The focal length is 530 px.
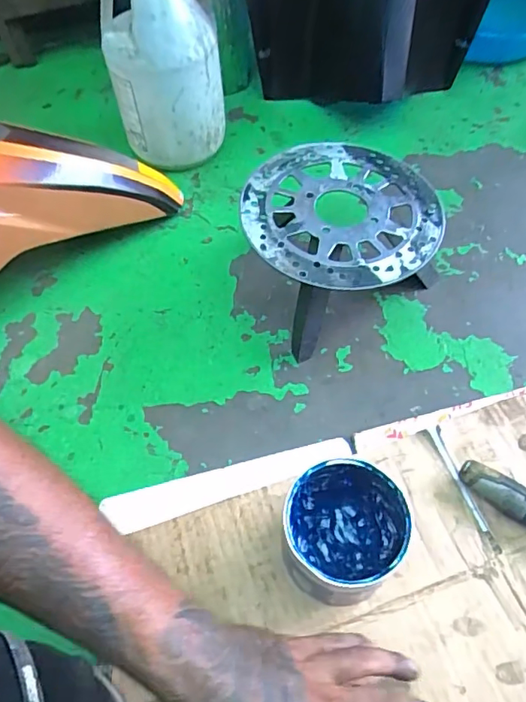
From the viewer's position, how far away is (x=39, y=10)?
0.943 m

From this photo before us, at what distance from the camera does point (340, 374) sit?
60.7 centimetres

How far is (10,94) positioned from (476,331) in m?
0.888

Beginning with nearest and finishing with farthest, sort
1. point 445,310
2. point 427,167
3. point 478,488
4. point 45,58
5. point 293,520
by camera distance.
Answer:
1. point 293,520
2. point 478,488
3. point 445,310
4. point 427,167
5. point 45,58

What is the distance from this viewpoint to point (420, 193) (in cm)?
57.8

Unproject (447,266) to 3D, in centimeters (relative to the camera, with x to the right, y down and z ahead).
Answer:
(24.0, -11.0, 68.9)

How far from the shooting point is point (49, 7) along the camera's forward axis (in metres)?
0.936

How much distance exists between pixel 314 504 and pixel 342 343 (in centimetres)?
22.0

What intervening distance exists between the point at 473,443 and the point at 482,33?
27.98 inches

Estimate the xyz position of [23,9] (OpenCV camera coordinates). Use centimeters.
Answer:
(-42.0, -59.9, 92.8)

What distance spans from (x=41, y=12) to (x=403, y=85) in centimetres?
65.9

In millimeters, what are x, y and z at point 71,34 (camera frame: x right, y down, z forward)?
(-342, -566, 946)

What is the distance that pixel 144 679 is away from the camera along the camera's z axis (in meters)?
0.306

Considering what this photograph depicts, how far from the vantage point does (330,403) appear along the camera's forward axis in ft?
1.909

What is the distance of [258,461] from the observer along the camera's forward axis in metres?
0.543

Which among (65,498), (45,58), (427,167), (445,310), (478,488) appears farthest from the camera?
(45,58)

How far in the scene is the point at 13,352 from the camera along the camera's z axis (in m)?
0.628

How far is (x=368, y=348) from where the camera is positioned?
2.047ft

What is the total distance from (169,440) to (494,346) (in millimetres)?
391

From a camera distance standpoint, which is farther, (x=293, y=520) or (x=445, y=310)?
(x=445, y=310)

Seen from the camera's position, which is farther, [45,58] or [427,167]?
[45,58]

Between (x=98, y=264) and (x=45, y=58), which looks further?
(x=45, y=58)

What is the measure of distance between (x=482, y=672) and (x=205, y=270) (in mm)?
519
